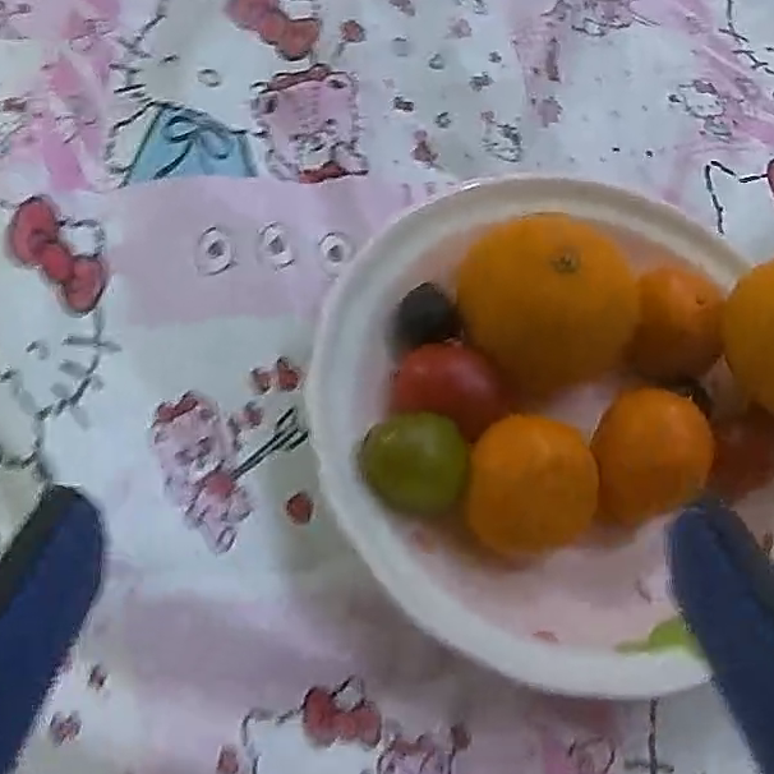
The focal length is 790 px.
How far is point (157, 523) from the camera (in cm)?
22.4
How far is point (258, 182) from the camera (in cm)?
29.8
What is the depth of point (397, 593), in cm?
20.6
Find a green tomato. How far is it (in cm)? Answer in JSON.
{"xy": [413, 462], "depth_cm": 23.0}
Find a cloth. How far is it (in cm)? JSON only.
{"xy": [253, 7], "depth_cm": 35.0}
